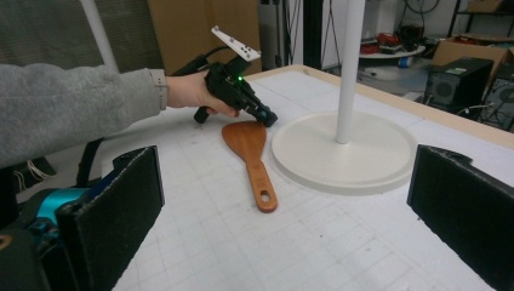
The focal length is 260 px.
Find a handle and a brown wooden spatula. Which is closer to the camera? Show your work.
Handle: at (263, 190), depth: about 31.8 cm
Brown wooden spatula: at (243, 133), depth: about 44.7 cm
Comparison: 31.8 < 44.7
Closer to the camera: handle
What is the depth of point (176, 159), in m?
0.410
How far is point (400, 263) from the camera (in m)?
0.231
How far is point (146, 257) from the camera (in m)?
0.261
